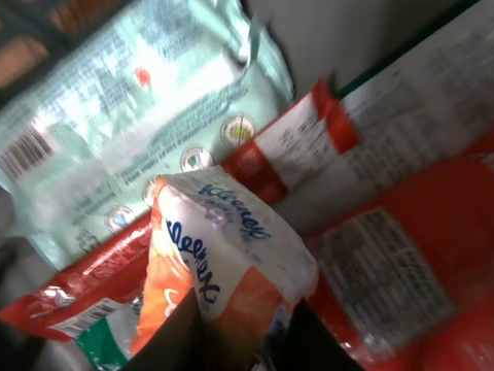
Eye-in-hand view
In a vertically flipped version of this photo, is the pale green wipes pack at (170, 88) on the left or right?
Left.
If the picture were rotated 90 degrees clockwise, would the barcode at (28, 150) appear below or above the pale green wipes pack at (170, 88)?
Above.
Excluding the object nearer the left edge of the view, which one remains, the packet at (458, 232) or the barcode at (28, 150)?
The packet.
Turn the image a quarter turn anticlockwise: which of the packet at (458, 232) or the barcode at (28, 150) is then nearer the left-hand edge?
The barcode.
